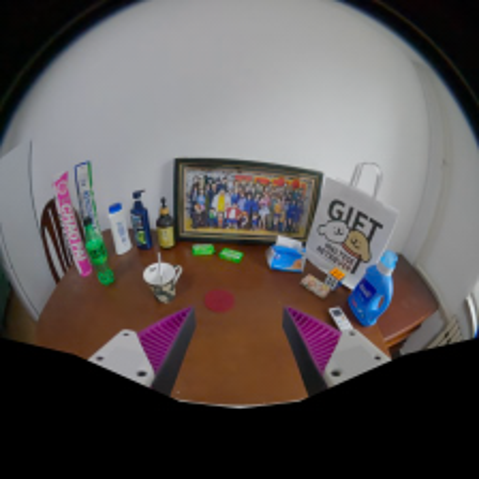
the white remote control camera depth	51.0cm.
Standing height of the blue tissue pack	8.7cm.
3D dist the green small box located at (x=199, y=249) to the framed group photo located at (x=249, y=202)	27.5cm.
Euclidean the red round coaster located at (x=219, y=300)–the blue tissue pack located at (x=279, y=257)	27.1cm.
